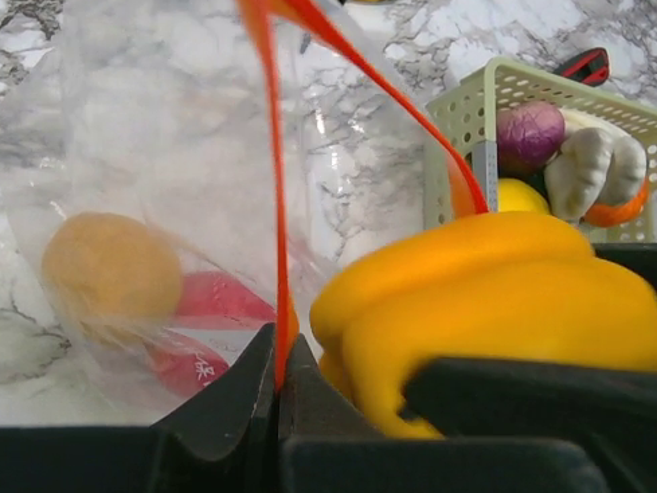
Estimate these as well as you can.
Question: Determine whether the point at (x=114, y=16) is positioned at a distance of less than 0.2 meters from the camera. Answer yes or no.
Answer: no

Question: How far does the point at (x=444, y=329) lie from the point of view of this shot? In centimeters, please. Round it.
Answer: 12

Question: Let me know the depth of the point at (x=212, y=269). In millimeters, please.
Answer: 351

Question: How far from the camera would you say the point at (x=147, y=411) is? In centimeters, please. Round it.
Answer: 31

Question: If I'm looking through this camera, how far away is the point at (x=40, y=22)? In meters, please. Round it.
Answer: 0.31

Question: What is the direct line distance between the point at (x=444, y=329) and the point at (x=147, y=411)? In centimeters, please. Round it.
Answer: 24

